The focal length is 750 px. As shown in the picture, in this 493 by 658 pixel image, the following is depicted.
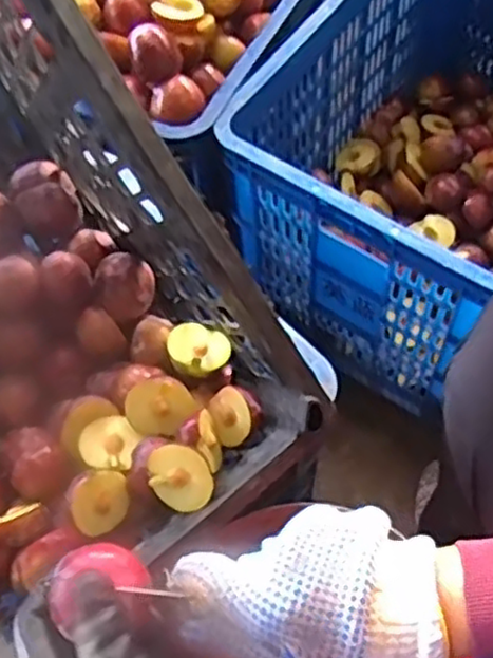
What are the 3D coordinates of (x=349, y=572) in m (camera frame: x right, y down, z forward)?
(0.051, 0.121, 0.357)

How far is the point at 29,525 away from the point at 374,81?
79.4 cm

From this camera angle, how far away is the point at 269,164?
30.27 inches

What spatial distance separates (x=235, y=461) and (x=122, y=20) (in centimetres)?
50.6

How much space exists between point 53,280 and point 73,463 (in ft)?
0.501

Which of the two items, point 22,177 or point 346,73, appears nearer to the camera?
point 22,177

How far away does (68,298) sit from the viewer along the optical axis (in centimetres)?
65.4

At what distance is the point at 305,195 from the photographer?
76.6 cm

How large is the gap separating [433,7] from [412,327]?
569mm

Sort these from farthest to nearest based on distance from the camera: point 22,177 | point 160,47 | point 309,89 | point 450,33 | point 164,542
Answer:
point 450,33 > point 309,89 > point 160,47 > point 22,177 > point 164,542

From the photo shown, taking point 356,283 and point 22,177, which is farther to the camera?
point 356,283

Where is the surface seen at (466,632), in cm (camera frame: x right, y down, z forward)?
(10.4, 14.3, 33.4)

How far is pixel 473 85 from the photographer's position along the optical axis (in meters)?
1.197

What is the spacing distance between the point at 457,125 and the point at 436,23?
15.7 centimetres

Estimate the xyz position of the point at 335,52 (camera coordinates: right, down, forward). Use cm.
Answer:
(10.9, -32.7, 95.8)

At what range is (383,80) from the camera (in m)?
1.132

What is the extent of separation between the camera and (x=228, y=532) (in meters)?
0.571

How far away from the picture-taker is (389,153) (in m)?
1.053

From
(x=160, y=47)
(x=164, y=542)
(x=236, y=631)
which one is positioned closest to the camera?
(x=236, y=631)

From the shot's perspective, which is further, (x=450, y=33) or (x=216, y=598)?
(x=450, y=33)

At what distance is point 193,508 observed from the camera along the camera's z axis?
561 mm

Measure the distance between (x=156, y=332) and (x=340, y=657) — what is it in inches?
16.25

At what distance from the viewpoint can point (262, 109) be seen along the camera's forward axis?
0.850 m
